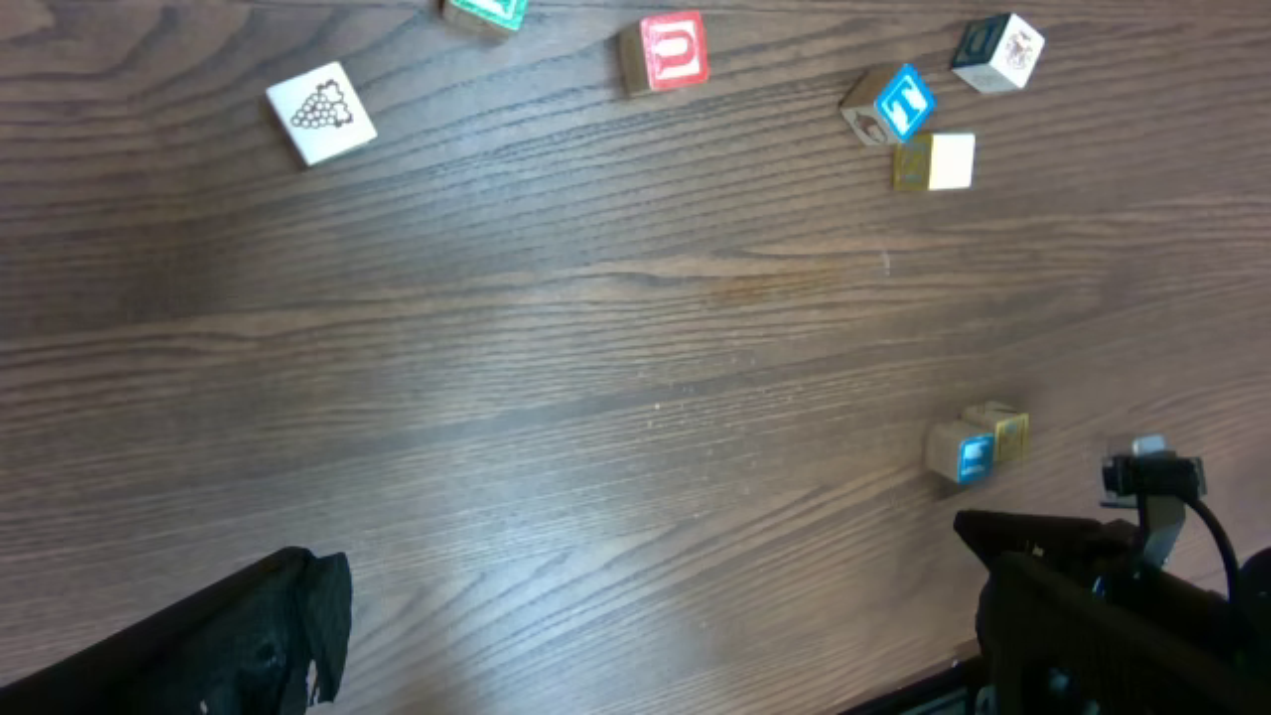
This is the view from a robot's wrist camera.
Prompt: Say someone nudges the yellow cube at (x=934, y=167) straight toward the middle of the picture. Would it slide left or right?
Response: left

Prompt: Suppose you tipped the photo onto its side so its top edge faced right. Which of the white cube at (x=999, y=50) or the yellow cube at (x=934, y=167) would sit nearer the right edge?
Response: the white cube

Prompt: Suppose the picture is shown in a mirror. Does the white cube at (x=999, y=50) then appear on the right?
Response: no

Prompt: Which side of the frame, right or left, is free of the yellow cube at (x=934, y=167)?
Response: left

